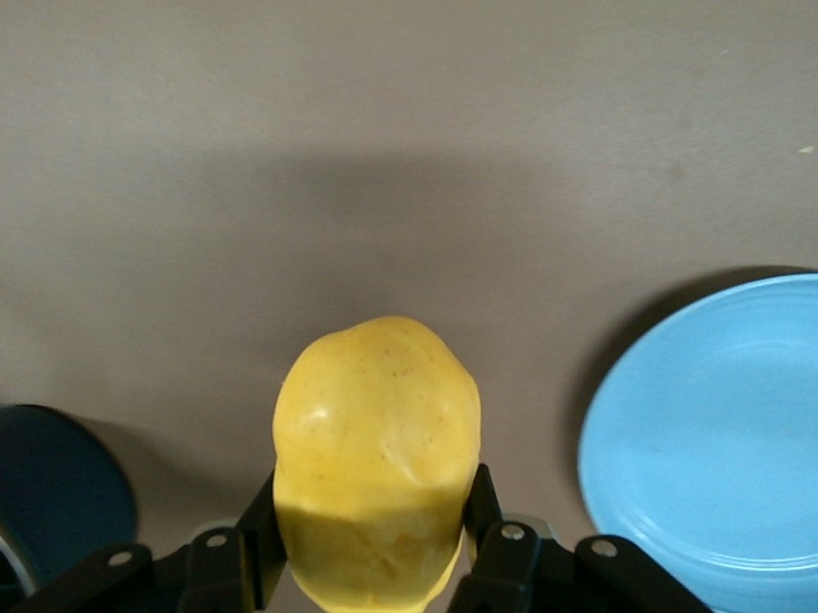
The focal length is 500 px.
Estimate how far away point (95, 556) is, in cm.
10.7
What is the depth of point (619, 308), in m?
0.26
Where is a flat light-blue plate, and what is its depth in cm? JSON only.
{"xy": [715, 436], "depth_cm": 26.6}
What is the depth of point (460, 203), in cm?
26.7
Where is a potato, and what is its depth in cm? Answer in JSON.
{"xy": [378, 460], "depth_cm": 11.4}
